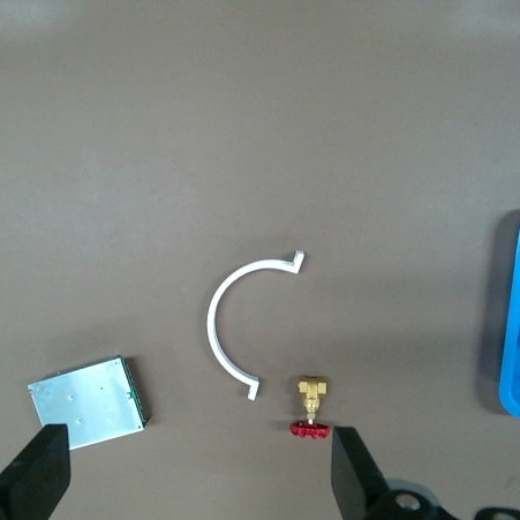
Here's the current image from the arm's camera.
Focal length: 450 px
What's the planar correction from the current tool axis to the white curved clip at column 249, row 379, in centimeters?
Shift 3.6 cm to the right and 9.8 cm down.
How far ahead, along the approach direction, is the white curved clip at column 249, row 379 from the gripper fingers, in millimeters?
Still 398 mm.
